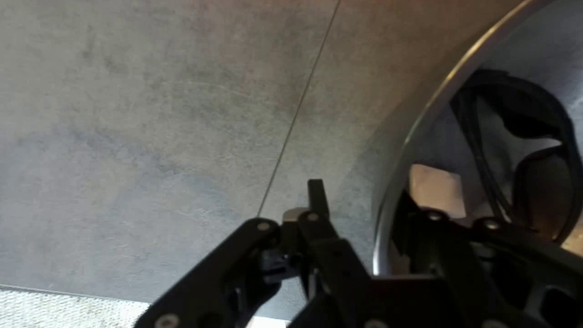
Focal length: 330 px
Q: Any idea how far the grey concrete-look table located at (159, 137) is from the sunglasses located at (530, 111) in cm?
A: approx 20 centimetres
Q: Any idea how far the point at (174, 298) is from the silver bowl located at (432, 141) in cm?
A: approx 17 centimetres
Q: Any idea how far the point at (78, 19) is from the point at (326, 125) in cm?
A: approx 12 centimetres
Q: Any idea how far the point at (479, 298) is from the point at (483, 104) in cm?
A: approx 15 centimetres
